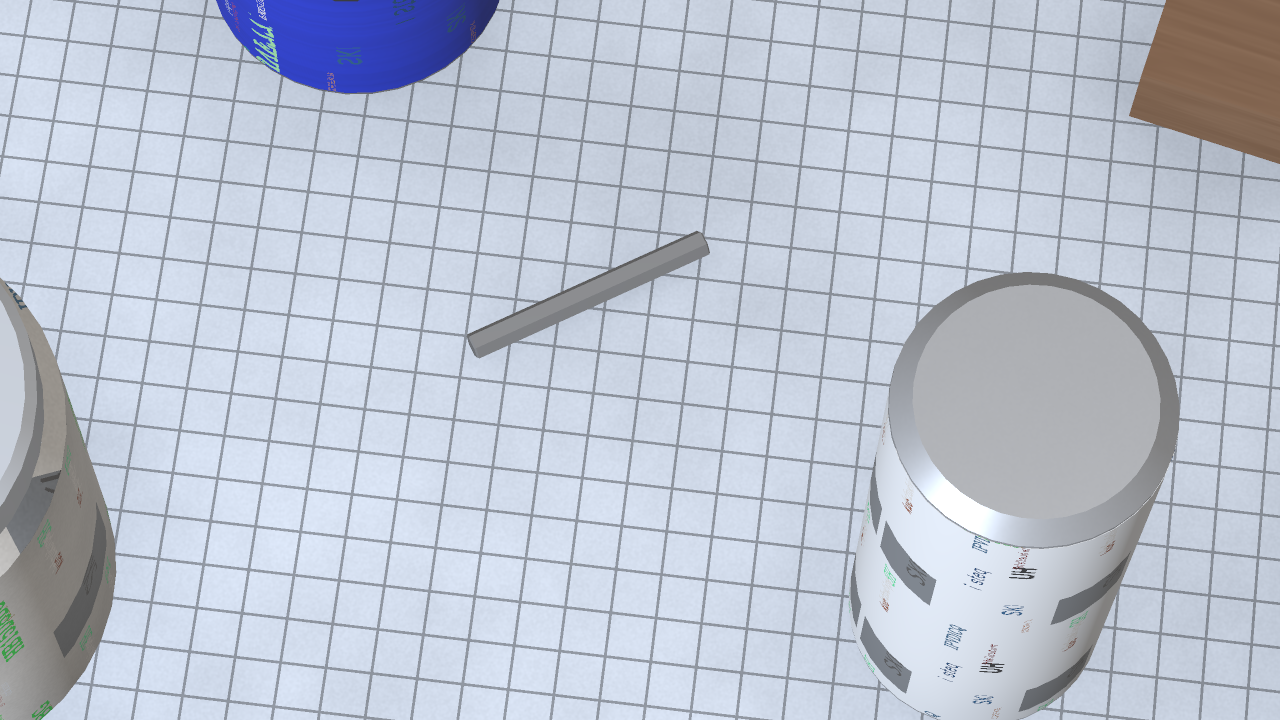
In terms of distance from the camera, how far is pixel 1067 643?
0.845 m

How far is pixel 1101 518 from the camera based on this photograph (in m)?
0.772

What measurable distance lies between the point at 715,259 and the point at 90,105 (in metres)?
0.141

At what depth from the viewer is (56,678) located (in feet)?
2.870

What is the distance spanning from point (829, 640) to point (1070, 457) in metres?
0.139

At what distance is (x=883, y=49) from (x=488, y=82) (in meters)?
0.087

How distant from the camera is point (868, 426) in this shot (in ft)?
3.009

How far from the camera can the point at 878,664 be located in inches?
34.85

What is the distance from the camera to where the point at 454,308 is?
3.035 ft

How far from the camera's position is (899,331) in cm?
92.4

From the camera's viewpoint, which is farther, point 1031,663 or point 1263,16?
point 1263,16

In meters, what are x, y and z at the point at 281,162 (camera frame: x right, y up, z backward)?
(-0.078, 0.043, -0.936)

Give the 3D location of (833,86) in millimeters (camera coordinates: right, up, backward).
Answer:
(43, 60, -944)

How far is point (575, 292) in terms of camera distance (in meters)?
0.921

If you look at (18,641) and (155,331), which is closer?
(18,641)

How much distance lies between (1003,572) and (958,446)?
0.029 metres

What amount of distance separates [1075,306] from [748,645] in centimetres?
14.7

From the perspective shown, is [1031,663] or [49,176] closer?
[1031,663]

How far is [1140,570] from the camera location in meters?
0.907

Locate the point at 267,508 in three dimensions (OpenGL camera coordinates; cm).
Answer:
(-7.9, -3.1, -90.9)
